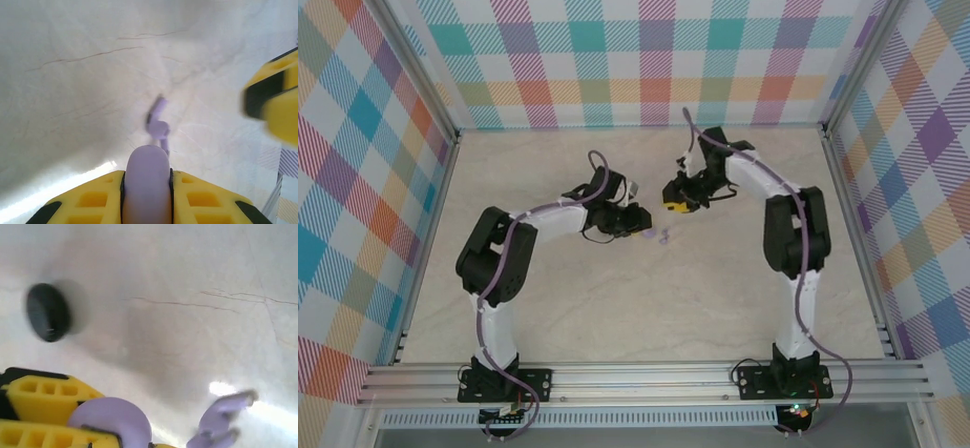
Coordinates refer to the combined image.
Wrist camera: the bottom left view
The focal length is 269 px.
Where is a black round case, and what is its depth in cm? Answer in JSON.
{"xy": [47, 311], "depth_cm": 20.7}
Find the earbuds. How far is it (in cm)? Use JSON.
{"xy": [217, 428], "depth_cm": 13.8}
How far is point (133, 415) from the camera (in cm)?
14.2
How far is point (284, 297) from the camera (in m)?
0.107
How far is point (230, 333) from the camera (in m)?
0.128
